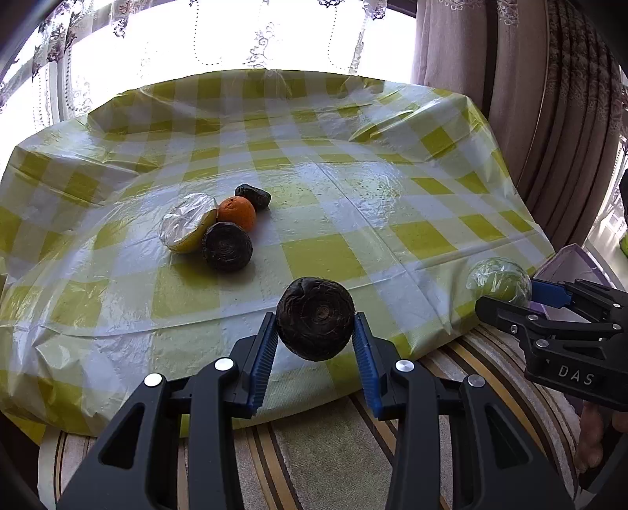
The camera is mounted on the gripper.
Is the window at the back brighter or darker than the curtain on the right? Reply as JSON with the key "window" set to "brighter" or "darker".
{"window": "brighter"}
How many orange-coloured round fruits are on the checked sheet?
One
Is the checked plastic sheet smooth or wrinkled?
Wrinkled
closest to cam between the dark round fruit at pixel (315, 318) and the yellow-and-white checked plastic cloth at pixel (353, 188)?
dark round fruit
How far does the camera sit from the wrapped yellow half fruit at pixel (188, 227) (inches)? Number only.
6.7
